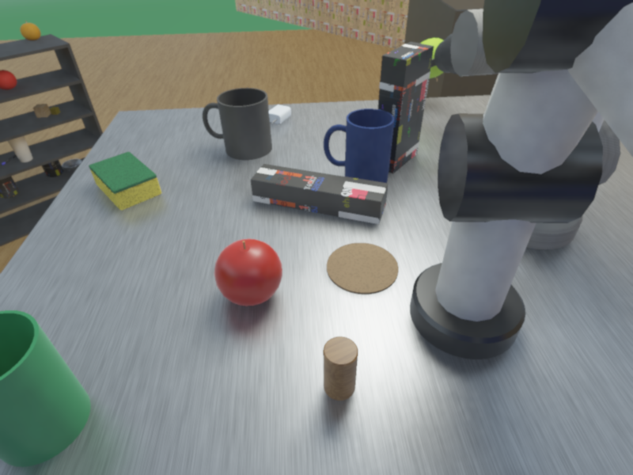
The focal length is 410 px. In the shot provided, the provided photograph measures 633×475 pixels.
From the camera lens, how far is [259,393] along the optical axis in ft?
1.333

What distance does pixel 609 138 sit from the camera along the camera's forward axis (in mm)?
491

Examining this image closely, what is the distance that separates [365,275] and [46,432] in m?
0.356

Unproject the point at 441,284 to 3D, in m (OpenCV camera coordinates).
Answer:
(0.132, 0.050, 0.437)

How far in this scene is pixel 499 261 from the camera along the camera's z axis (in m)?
0.373

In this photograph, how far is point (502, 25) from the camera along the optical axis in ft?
0.812

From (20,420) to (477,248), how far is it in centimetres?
40.2

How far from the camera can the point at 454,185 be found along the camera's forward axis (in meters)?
0.341

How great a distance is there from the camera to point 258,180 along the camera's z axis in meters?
0.632

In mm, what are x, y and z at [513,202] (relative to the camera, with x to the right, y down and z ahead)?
(152, -27, 320)

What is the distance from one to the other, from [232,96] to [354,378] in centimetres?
57.9

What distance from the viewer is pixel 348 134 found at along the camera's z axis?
2.096ft

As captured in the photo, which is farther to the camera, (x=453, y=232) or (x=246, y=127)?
(x=246, y=127)

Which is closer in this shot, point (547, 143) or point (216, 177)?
point (547, 143)

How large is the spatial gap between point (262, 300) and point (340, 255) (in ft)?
0.442

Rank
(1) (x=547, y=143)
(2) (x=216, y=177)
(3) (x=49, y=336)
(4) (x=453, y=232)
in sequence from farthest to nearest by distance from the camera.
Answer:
(2) (x=216, y=177) > (3) (x=49, y=336) > (4) (x=453, y=232) > (1) (x=547, y=143)

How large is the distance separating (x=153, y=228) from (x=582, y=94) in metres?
0.545

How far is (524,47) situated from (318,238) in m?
0.396

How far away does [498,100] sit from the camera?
29.1 centimetres

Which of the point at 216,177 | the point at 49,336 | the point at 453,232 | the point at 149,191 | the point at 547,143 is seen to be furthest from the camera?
the point at 216,177

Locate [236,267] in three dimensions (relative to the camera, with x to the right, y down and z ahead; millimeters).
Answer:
(-87, 33, 448)

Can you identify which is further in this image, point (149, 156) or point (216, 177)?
point (149, 156)

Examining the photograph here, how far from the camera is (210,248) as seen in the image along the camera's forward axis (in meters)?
0.574
